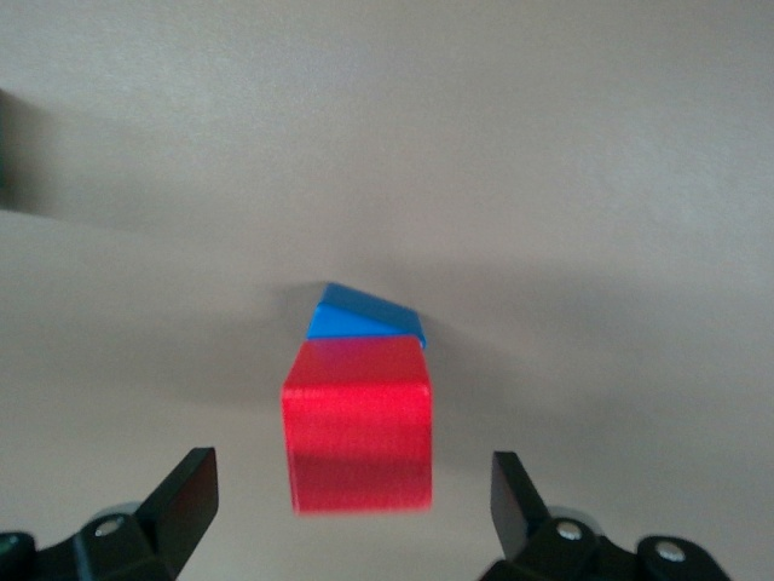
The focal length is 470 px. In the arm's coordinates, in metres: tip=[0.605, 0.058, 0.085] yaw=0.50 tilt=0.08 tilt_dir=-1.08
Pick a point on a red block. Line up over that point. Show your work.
Red block: pixel (356, 393)
Going straight down, the gripper lands at: (359, 462)
Offset right in the image ≈ 0.000 m
Offset up in the image ≈ 0.030 m
Image right, in the arm's axes = (cos(yaw), sin(yaw)) = (cos(0.50), sin(0.50)) = (0.878, 0.479)
Image up, in the arm's axes = (-sin(yaw), cos(yaw)) = (-0.479, 0.878)
Move = offset right × image right + offset up × image up = 0.000 × (0.878, 0.479) + 0.030 × (-0.479, 0.878) = (-0.014, 0.026) m
Goal = tip + move = (0.605, 0.058) + (-0.014, 0.026) = (0.591, 0.084) m
Distance to move = √((-0.014)² + 0.026²) = 0.030 m
Lined up before moving (within 0.02 m)? 0.030 ≥ 0.02, so no
